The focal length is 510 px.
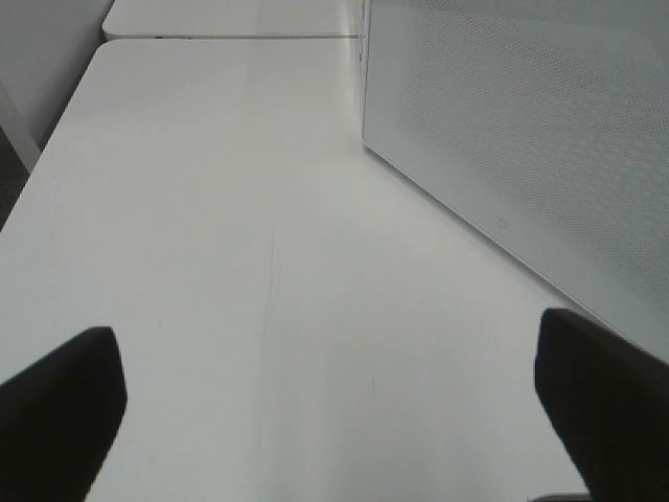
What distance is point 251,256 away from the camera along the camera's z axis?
458 millimetres

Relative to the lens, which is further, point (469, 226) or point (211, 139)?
point (211, 139)

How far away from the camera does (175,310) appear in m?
0.423

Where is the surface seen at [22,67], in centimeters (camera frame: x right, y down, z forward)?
(-32.9, -17.1, 55.3)

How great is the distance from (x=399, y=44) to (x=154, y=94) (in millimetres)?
332

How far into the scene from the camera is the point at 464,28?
0.367m

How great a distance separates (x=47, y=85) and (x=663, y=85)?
606 mm

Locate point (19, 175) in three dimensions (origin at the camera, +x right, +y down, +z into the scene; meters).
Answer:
(-0.364, -0.062, 0.605)

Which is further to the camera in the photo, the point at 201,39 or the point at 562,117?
the point at 201,39

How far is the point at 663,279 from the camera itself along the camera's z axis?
0.338 metres

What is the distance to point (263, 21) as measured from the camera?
73.5 cm

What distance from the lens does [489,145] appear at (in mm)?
402

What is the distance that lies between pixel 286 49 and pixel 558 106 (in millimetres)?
433

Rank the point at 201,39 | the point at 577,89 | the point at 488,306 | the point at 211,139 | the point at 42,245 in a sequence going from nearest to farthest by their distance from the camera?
the point at 577,89 → the point at 488,306 → the point at 42,245 → the point at 211,139 → the point at 201,39

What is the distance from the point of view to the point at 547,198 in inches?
15.06

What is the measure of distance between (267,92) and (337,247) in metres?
0.253

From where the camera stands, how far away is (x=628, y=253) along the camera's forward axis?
0.351 metres
